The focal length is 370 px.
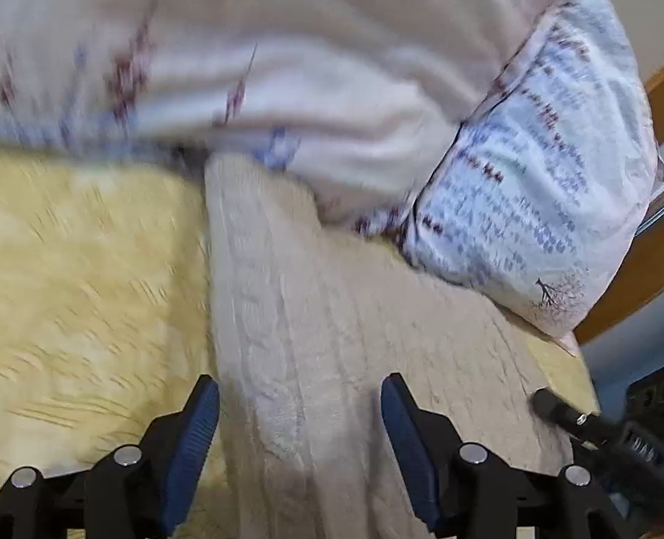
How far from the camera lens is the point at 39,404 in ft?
0.319

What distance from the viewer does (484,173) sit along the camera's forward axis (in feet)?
0.929

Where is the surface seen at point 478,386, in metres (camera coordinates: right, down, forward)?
(0.095, 0.073, 0.217)

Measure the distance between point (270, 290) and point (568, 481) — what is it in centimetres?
13.1

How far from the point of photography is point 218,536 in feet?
0.367

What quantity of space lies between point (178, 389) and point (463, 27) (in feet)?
0.856

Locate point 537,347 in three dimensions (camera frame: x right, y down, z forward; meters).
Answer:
(0.272, 0.097, 0.428)

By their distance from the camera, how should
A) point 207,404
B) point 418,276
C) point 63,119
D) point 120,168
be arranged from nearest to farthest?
point 207,404 → point 63,119 → point 120,168 → point 418,276

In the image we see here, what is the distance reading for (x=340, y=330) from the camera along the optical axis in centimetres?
16.8

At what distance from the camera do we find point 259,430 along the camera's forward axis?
12.2cm

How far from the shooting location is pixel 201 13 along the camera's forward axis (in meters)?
0.133

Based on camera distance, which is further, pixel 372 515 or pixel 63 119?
pixel 63 119

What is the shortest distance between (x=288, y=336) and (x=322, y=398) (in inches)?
1.13

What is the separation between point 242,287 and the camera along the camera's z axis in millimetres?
155

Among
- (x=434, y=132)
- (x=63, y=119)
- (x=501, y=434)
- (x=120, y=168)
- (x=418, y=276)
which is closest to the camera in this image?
(x=63, y=119)

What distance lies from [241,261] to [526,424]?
217mm

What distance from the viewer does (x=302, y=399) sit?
13.4cm

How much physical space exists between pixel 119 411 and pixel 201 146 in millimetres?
144

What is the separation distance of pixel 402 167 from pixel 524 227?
14.6 centimetres

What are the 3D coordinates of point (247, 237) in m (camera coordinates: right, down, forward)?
(-0.039, -0.015, 0.168)

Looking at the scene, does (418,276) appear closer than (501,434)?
No

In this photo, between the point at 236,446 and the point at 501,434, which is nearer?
the point at 236,446

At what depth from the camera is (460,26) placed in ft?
0.631
